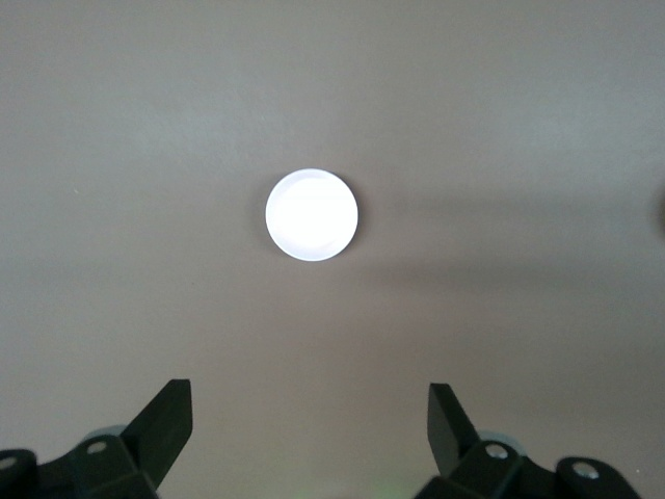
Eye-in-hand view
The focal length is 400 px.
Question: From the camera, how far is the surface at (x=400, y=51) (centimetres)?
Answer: 51.2 centimetres.

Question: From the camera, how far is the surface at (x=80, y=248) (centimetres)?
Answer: 57.3 centimetres.

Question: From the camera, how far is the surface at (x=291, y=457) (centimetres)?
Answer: 63.7 centimetres.

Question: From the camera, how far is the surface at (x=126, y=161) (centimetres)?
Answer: 54.7 centimetres.

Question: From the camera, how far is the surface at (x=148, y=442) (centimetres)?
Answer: 11.9 centimetres.

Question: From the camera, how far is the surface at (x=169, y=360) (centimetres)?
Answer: 60.7 centimetres.

